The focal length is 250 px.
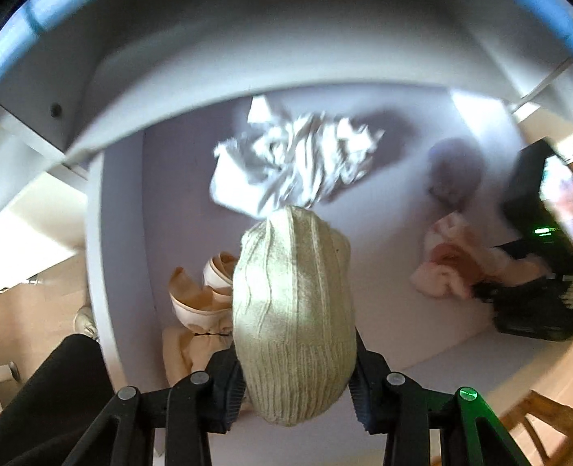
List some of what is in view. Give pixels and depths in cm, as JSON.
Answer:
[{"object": "pale green knit roll", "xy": [294, 306], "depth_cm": 7.8}, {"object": "white drawer", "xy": [94, 240], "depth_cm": 14.1}]

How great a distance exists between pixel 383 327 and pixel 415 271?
0.225ft

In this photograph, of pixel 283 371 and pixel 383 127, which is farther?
pixel 383 127

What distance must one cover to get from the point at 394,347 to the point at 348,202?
159 millimetres

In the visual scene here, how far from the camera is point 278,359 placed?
0.07 m

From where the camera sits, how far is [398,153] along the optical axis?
0.872 ft

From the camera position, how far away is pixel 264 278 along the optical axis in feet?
0.28

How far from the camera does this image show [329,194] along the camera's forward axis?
0.25 m

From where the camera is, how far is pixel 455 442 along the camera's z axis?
3.9 cm

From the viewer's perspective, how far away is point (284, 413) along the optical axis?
0.232 feet

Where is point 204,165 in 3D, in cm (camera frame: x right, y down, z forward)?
(-9.1, -7.7, 26.3)

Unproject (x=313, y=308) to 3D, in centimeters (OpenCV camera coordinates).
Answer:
(0.9, 2.4, 7.8)

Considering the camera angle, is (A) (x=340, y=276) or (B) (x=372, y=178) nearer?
(A) (x=340, y=276)

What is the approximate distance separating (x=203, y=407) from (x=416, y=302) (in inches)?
9.37

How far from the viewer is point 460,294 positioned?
9.17 inches

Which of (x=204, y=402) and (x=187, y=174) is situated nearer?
(x=204, y=402)

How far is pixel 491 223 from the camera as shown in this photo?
0.845 ft

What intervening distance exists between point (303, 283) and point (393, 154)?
0.805 feet
